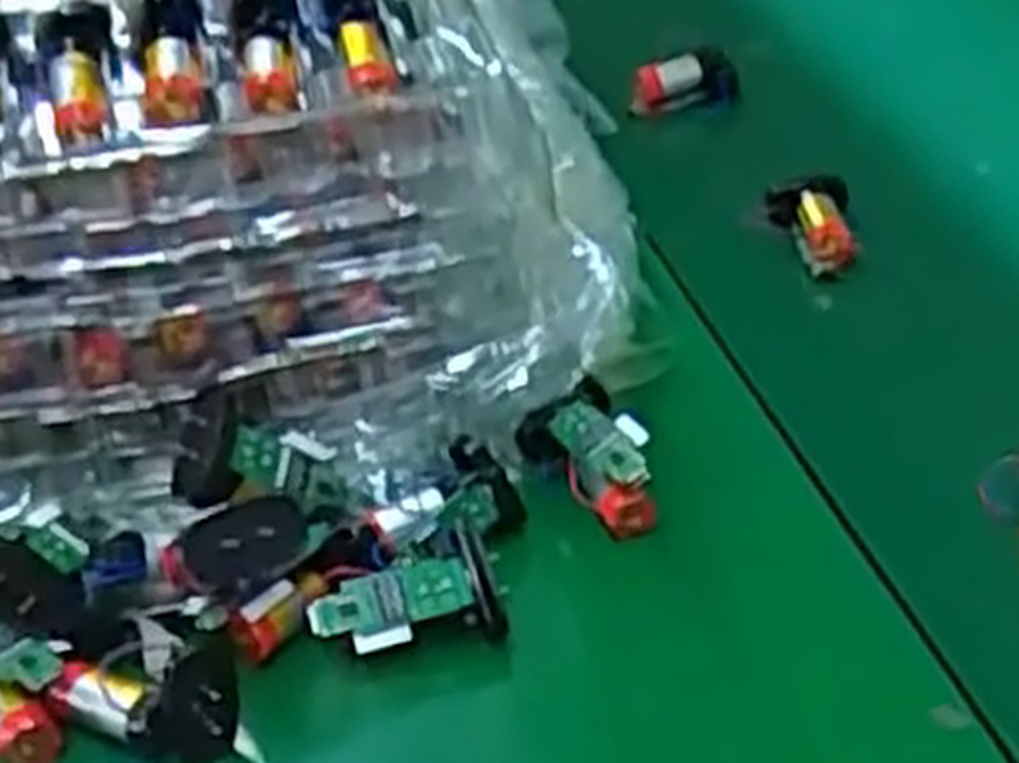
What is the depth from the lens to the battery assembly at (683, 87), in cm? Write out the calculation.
Opposite edges: (630, 94), (736, 72)
Physical span parallel to the image plane ≈ 5.1 cm
Apparent span = sqrt((736 - 630)^2 + (94 - 72)^2) = 108 px
Focal length ≈ 1540 px
Distance from the camera = focal length * physical span / apparent span = 1540 * 5.1 / 108 = 72.7 cm
